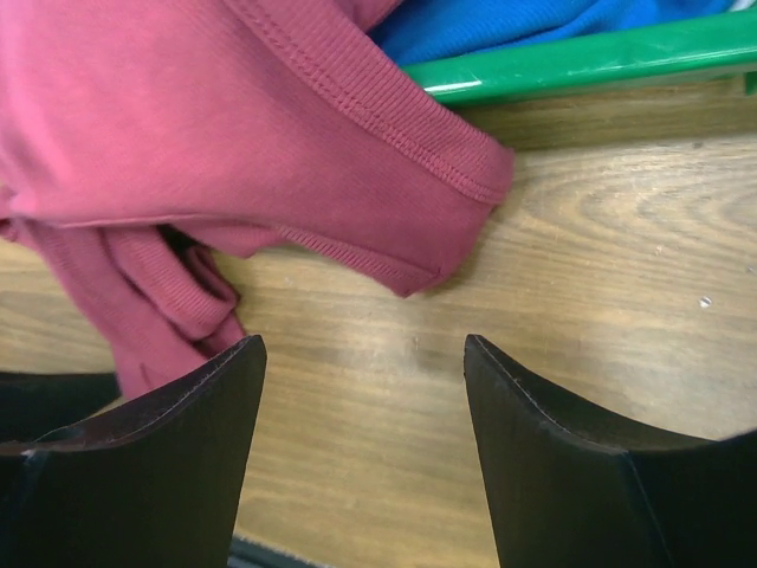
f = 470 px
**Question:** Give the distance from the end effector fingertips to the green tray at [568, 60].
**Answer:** I'd put it at 9.9 centimeters.

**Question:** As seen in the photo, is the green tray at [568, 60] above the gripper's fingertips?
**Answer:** Yes.

